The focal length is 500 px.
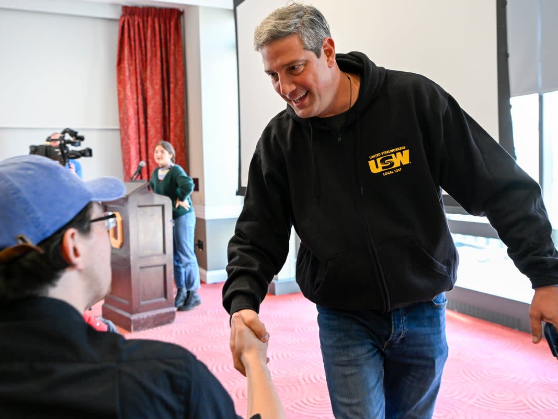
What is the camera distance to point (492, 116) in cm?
218

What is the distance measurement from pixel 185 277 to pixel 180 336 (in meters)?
0.76

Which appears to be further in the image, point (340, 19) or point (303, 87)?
point (340, 19)

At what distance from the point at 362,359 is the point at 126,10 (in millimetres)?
5154

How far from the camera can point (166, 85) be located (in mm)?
5527

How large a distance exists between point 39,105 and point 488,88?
4692mm

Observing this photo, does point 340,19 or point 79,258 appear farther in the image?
point 340,19

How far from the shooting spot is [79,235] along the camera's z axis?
30.8 inches

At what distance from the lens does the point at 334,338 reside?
1283 mm

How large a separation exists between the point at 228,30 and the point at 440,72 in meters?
3.18

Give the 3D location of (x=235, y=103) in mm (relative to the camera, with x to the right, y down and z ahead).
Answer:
(-455, -1092, 5176)

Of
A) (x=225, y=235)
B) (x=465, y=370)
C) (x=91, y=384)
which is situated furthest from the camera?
(x=225, y=235)

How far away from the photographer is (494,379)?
254cm

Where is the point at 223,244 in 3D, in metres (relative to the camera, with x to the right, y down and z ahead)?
(-0.58, 0.37, 5.22)

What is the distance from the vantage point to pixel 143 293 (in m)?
3.68

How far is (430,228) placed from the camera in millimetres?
1239

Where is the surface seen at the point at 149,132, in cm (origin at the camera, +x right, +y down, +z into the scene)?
(-142, -85, 550)

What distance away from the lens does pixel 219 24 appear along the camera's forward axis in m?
5.03

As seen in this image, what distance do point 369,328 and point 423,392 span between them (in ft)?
0.73

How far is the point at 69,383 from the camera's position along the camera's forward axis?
61cm

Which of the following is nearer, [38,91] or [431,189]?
[431,189]

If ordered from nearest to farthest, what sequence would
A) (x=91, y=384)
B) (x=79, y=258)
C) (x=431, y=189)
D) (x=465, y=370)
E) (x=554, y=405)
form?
(x=91, y=384)
(x=79, y=258)
(x=431, y=189)
(x=554, y=405)
(x=465, y=370)

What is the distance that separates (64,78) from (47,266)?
208 inches
